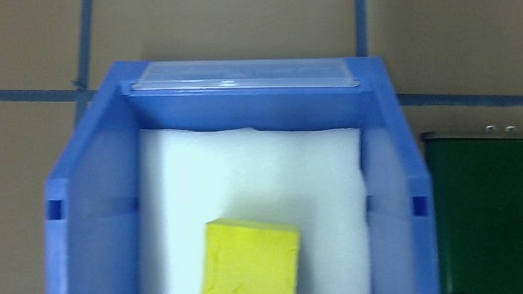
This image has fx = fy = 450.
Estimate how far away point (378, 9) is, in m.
0.337
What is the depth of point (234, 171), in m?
0.314
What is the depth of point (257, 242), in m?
0.276
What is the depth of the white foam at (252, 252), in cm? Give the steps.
Actual size ≈ 15.8 cm
Edges: (140, 252), (369, 252)
Size in the image = 369 − 140 = 229 px
Distance = focal length × actual size ÷ size in the image = 450 × 15.8 ÷ 229 = 31.0 cm
